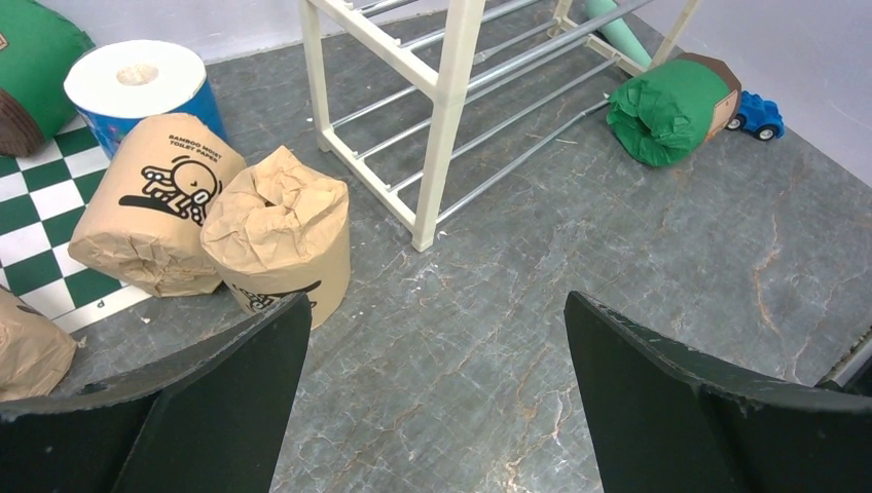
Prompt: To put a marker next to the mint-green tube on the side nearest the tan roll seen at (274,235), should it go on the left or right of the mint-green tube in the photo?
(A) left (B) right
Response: (A)

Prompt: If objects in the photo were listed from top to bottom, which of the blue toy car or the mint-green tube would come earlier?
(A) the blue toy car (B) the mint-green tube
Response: (B)

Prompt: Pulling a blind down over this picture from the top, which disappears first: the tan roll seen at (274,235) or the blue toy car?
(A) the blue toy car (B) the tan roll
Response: (A)

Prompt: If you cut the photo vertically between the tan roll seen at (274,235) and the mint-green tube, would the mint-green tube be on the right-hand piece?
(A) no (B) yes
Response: (B)

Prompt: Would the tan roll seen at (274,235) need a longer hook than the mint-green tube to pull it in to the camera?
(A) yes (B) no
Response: (B)

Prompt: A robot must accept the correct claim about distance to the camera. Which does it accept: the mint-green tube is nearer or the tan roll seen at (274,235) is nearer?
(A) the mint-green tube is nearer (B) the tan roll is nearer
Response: (B)

